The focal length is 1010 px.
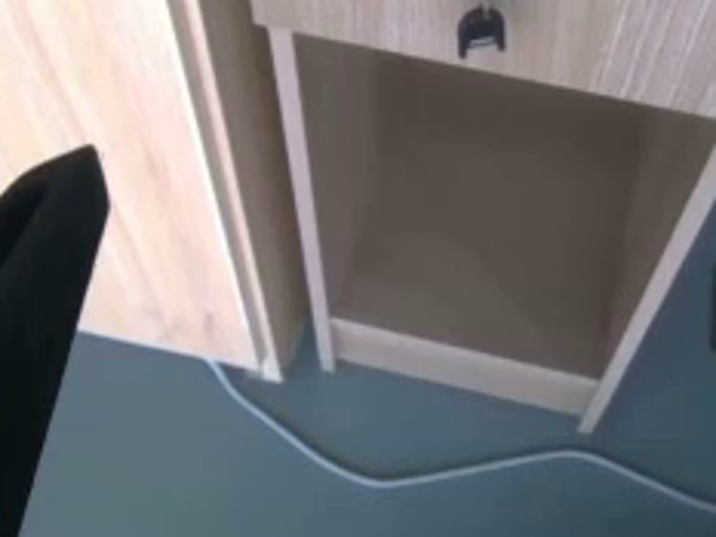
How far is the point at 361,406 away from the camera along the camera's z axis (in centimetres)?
106.9

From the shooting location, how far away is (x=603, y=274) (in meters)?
0.976

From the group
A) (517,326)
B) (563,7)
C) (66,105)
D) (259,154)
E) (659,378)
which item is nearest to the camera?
(563,7)

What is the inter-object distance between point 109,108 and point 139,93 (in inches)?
1.31

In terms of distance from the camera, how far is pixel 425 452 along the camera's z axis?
1.043m

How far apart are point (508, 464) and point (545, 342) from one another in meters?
0.161

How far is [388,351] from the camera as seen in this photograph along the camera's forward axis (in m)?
1.007

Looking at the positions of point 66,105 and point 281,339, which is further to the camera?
point 281,339

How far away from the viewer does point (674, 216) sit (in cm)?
69.6

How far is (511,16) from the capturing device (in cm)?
50.9

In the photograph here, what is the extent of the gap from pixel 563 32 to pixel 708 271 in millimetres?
700

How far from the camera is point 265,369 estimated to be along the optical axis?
3.390 ft

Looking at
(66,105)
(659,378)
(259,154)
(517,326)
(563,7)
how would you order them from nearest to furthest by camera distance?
(563,7) < (66,105) < (259,154) < (517,326) < (659,378)

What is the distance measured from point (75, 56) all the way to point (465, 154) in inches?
20.38

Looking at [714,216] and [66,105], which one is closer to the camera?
[66,105]

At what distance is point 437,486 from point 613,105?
0.438m

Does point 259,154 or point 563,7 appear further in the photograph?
point 259,154

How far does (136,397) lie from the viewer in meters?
1.080

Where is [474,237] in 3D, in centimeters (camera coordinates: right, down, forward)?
(11.8, -2.9, 99.7)

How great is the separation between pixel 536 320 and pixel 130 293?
1.220 ft

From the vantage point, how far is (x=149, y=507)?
3.370 feet

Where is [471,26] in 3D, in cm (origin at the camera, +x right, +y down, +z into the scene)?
(5.7, -11.7, 48.6)

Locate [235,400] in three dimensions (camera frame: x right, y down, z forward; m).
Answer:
(-0.125, 0.139, 1.077)
